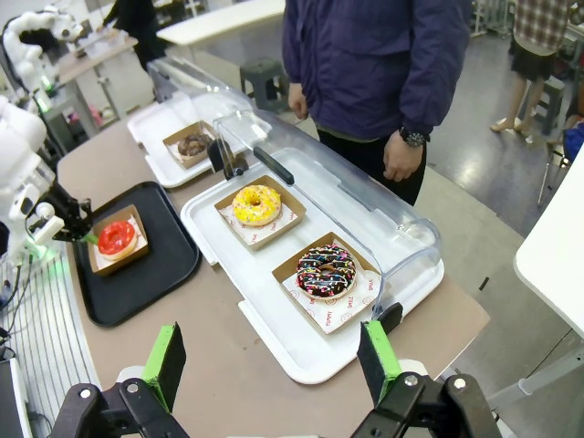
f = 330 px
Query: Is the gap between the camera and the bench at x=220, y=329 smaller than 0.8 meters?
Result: Yes
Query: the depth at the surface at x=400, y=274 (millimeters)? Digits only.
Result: 370
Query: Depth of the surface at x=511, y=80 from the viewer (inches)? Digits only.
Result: 101.8
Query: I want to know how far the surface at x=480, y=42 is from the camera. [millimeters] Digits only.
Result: 3298
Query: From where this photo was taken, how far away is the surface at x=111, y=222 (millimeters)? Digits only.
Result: 677
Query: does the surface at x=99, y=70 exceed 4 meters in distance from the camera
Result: No
